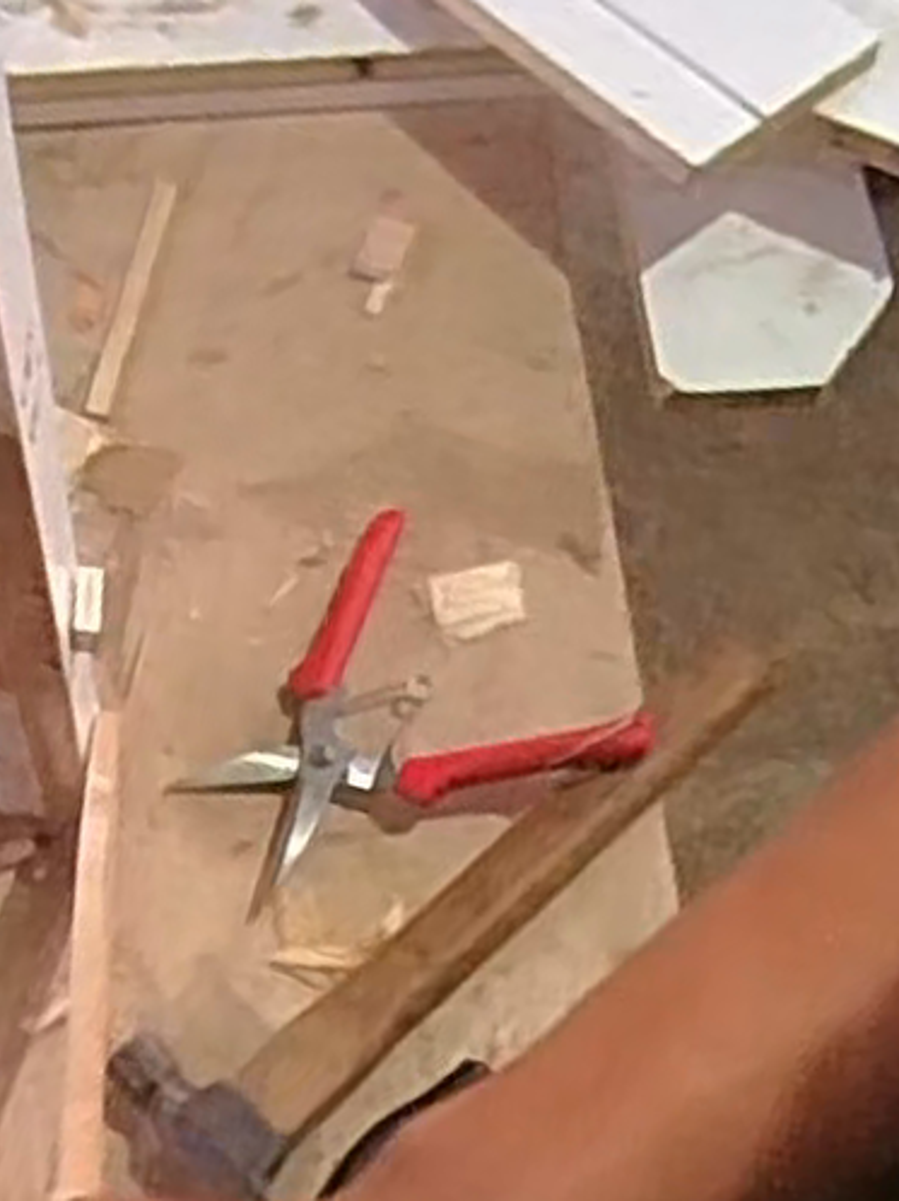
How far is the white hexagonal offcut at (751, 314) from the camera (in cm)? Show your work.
Edge pixels: (640, 290), (894, 290)
True span ≈ 12.2 cm
Span in pixels = 894 - 640 = 254 px
Focal length ≈ 1740 px
Distance = focal length * true span / span in pixels = 1740 * 12.2 / 254 = 83.6 cm
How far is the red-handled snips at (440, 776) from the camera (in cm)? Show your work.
Edge pixels: (402, 510), (169, 792)
True span ≈ 15.2 cm
Span in pixels = sqrt((402 - 169)^2 + (792 - 510)^2) = 366 px
Distance = focal length * true span / span in pixels = 1740 * 15.2 / 366 = 72.3 cm
